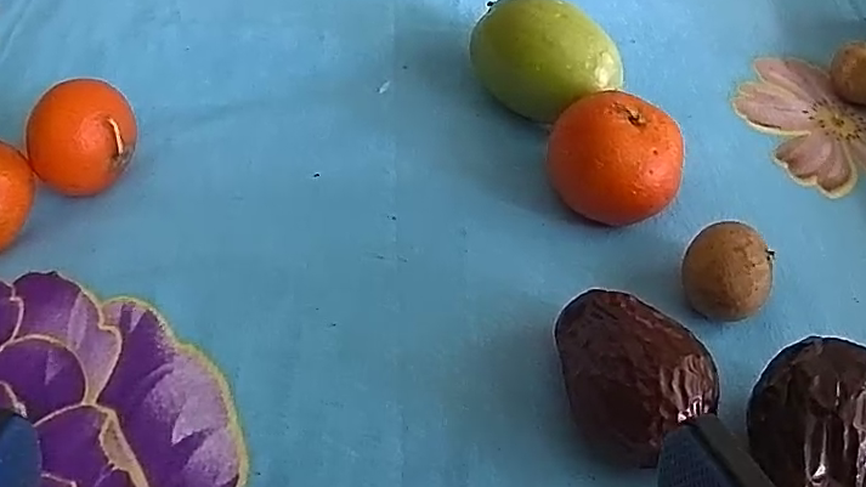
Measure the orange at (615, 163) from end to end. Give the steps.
Actual size ≈ 3.7 cm
Endpoints: (615, 90), (615, 225)
Apparent size = 225 − 90 = 135 px
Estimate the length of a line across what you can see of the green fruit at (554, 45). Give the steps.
Actual size ≈ 4.1 cm
Endpoints: (481, 83), (596, 24)
Apparent size = √((596 − 481)² + (83 − 24)²) = 129 px
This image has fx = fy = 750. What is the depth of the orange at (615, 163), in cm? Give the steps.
Distance from the camera = focal length × actual size ÷ apparent size = 750 × 3.7 ÷ 135 = 20.6 cm
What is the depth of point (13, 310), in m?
0.19
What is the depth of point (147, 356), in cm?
17.9
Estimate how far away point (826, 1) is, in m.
0.27
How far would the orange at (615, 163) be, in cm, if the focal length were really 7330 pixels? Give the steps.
Distance from the camera = focal length × actual size ÷ apparent size = 7330 × 3.7 ÷ 135 = 200.9 cm
